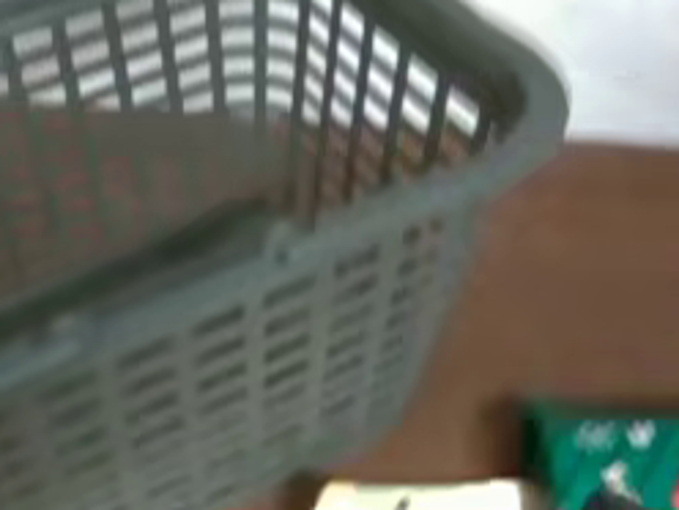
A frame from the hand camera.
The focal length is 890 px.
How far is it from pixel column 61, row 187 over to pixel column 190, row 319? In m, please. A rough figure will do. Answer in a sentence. It's about 0.33 m.
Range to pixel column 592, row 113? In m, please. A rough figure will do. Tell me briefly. Around 0.84 m.
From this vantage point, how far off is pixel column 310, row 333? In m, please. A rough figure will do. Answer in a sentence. The camera is 0.44 m from pixel column 310, row 333.
